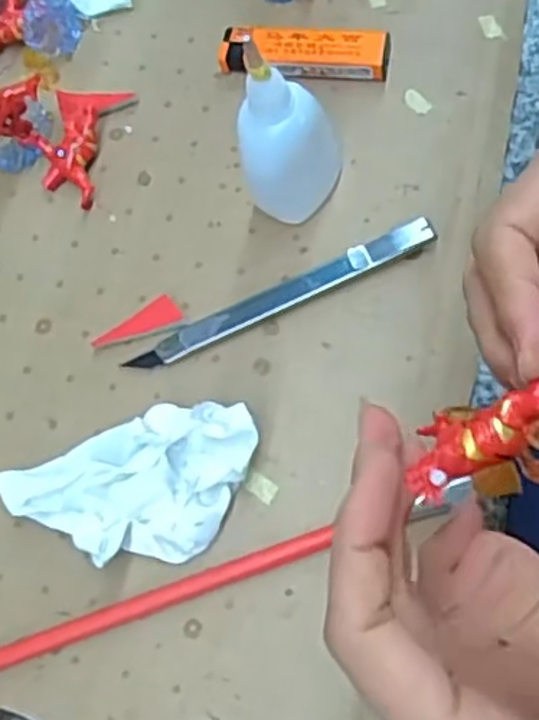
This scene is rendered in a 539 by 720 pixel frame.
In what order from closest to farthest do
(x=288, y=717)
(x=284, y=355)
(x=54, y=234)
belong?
(x=288, y=717)
(x=284, y=355)
(x=54, y=234)

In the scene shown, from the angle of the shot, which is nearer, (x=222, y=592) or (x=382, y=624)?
(x=382, y=624)

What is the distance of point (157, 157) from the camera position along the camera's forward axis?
1.291ft

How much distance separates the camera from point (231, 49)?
15.48 inches

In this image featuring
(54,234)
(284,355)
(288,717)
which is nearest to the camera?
(288,717)

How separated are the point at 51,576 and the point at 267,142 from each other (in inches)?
7.30

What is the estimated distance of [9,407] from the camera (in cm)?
36.7

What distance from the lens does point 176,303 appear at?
363mm

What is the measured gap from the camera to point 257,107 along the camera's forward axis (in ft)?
1.015

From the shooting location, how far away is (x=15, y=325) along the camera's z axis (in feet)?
1.242

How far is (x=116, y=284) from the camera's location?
14.79 inches

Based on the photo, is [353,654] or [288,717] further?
[288,717]

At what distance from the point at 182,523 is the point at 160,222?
13.6cm

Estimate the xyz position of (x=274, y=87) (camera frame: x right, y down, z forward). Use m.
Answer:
(0.002, -0.101, 0.302)

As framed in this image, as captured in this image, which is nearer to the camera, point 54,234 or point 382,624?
point 382,624

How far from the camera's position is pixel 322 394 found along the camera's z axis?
0.342 meters

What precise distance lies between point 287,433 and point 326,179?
10.8 centimetres

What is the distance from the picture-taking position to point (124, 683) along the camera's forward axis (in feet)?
1.056

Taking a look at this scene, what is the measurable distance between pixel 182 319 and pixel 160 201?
0.063 metres

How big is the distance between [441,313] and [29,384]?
177 millimetres

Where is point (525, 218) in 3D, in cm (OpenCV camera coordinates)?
(7.2, -4.0, 23.2)

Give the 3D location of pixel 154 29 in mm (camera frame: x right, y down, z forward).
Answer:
(-60, -170, 422)
